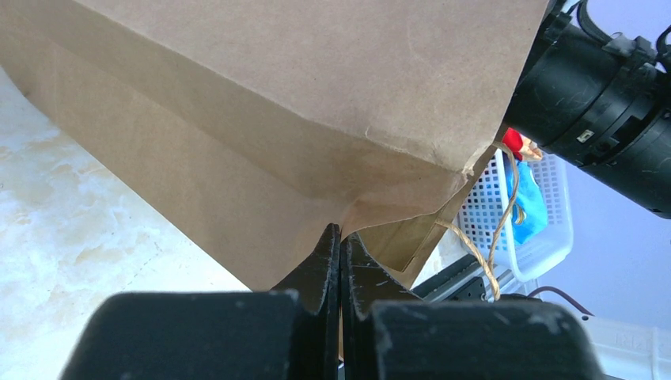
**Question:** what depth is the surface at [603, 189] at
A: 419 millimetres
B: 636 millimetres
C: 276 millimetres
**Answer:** B

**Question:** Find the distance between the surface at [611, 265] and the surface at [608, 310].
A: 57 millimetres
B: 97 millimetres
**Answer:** B

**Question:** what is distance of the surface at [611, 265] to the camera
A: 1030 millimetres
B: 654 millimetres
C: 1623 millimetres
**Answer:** B

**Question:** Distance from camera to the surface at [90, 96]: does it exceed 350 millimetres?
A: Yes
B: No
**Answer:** B

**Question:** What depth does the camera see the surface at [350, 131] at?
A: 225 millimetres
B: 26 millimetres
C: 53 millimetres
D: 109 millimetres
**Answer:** D

